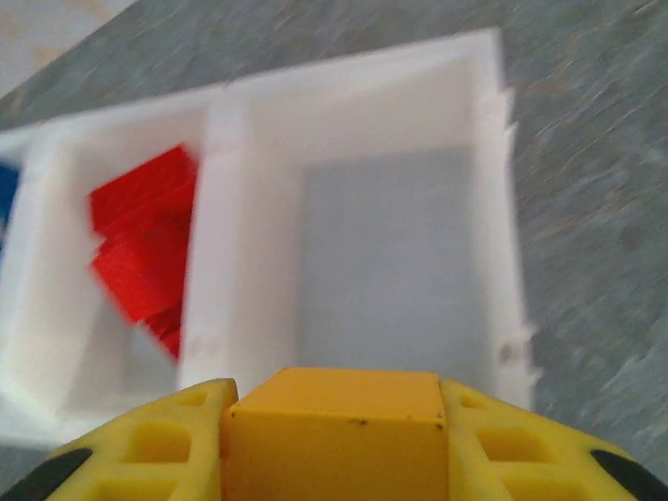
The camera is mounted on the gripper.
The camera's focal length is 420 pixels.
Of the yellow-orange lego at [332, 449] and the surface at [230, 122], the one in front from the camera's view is the yellow-orange lego at [332, 449].
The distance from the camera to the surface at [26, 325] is 212 millimetres.
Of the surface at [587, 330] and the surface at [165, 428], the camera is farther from the surface at [587, 330].
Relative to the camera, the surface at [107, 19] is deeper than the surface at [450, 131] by 164 millimetres.
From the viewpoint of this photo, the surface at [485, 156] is 152 millimetres away.
